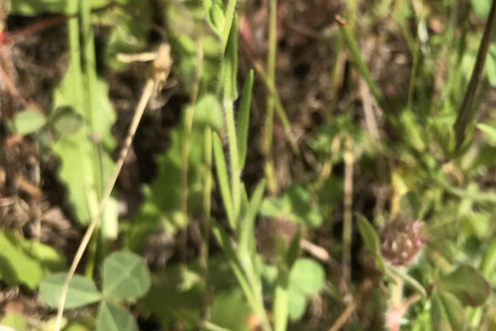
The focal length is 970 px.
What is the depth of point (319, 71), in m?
0.274
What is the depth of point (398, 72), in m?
0.275
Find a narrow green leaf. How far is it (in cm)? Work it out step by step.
Position in the image: (222, 179)
Endpoints: (213, 132), (233, 229)
Span in pixels = √((233 - 213)² + (229 - 132)²) = 99 px
Physical span ≈ 1.8 cm
Depth = focal length × physical span / span in pixels = 970 × 1.8 / 99 = 17.6 cm
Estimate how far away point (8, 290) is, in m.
0.231
